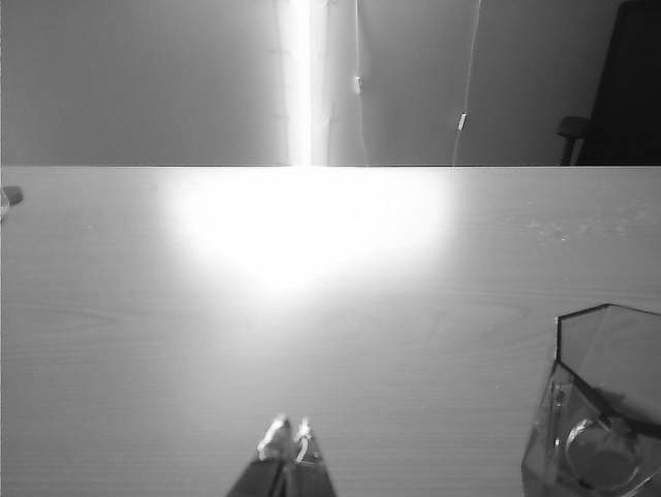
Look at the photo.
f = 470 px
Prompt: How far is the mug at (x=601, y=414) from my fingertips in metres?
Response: Roughly 0.13 m.

